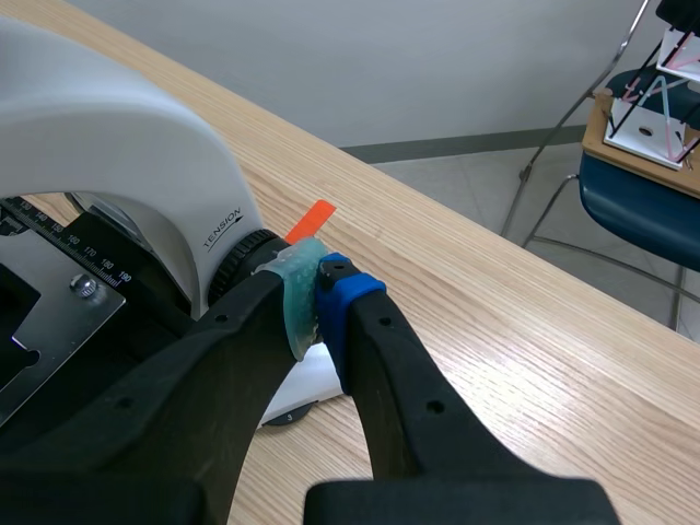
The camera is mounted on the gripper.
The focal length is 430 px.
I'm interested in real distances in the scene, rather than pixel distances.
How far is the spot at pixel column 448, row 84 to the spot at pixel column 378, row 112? 8.1 inches
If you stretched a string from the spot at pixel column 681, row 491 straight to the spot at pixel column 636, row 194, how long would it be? 28.1 inches
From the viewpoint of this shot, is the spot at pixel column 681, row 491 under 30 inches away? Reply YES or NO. YES
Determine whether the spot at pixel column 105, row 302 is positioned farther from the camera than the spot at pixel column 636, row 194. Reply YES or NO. NO
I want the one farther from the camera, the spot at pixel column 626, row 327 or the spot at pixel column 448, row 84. The spot at pixel column 448, row 84
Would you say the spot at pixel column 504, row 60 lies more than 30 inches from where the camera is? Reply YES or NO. YES
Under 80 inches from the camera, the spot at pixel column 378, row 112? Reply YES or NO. YES
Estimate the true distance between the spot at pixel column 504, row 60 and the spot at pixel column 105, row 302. 48.3 inches
